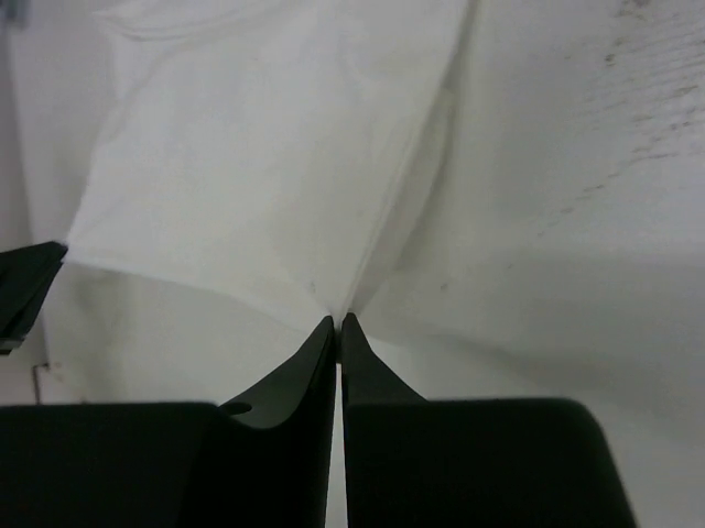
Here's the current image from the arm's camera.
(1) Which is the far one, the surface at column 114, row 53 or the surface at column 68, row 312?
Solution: surface at column 68, row 312
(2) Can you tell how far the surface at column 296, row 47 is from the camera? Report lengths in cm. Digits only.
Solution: 22.7
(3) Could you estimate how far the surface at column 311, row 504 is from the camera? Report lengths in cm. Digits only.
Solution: 7.0
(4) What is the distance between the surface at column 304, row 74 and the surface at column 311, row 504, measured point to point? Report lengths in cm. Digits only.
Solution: 21.0
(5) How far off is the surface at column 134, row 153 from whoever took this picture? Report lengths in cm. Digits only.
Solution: 36.5
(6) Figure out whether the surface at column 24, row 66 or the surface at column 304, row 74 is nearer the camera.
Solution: surface at column 304, row 74
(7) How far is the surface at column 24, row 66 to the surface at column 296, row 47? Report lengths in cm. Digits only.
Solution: 52.4
